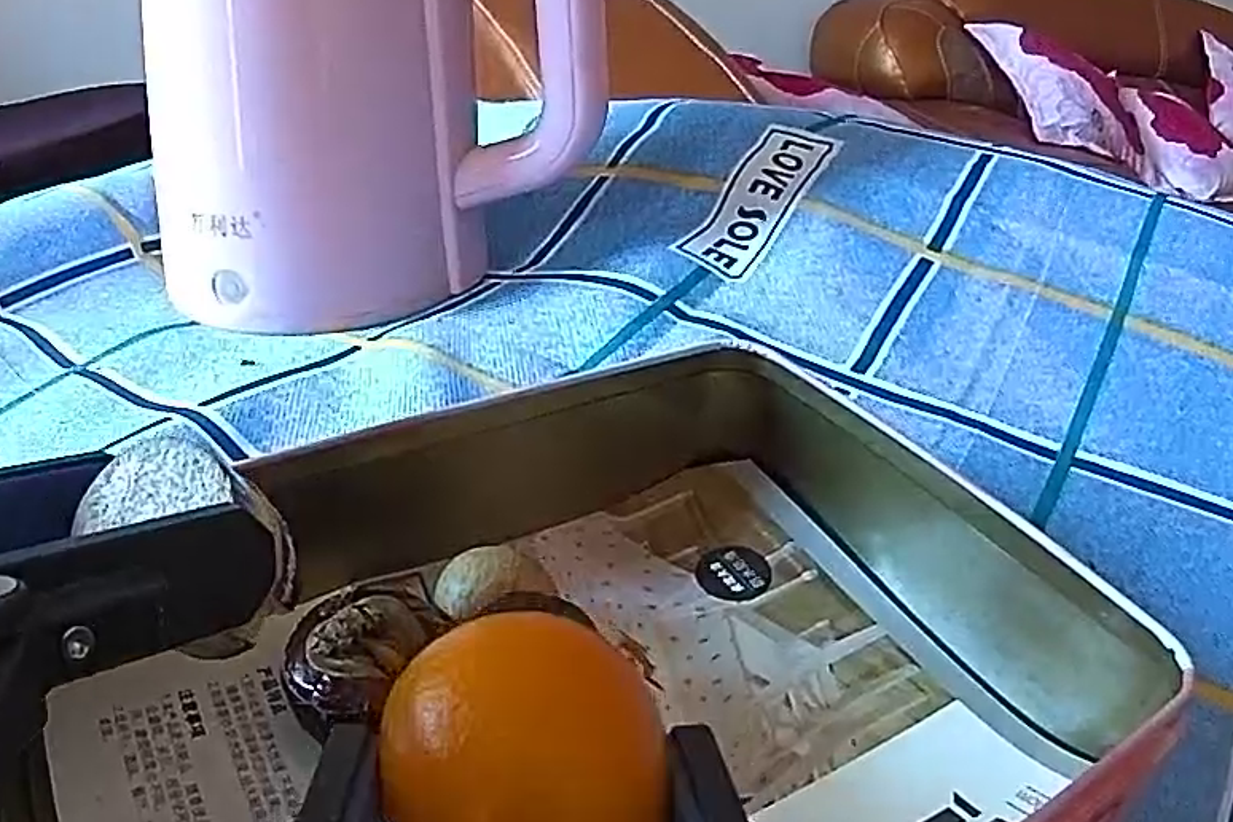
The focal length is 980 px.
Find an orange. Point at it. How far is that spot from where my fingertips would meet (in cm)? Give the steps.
Where the fingertips would meet: at (519, 769), depth ≈ 12.9 cm
Orange: at (521, 770), depth ≈ 10.1 cm
Forward = object depth - fingertip depth = 10.1 - 12.9 = -2.8 cm
Right of the fingertips ≈ 0.0 cm
Down from the fingertips ≈ -0.8 cm
Total distance = √(forward² + right² + down²) = √((-2.8)² + 0.0² + (-0.8)²) = 2.9 cm
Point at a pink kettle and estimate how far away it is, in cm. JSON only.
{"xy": [343, 42], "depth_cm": 31.7}
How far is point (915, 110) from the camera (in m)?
1.93
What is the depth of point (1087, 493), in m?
0.26
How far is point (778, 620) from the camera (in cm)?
22.4
